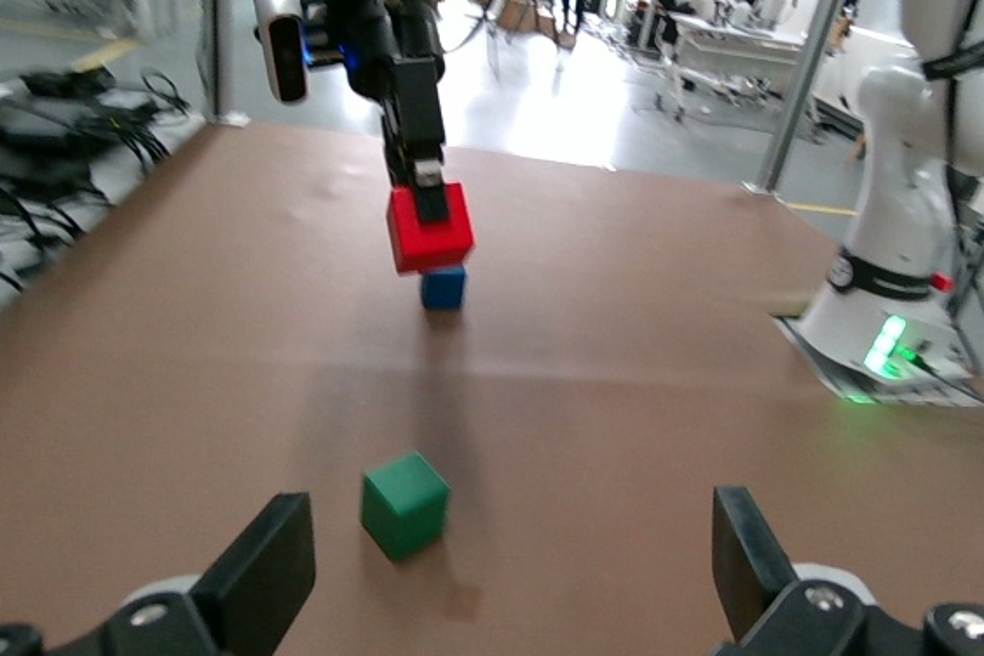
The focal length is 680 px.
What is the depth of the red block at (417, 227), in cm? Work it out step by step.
Real span ≈ 6.1 cm
Opposite edges: (389, 233), (468, 217)
Span in the image = √((468 − 389)² + (233 − 217)²) = 81 px
Depth = focal length × real span / span in the image = 680 × 6.1 / 81 = 51.2 cm
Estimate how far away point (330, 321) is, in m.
0.770
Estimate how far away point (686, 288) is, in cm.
102.2
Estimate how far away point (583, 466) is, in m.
0.639
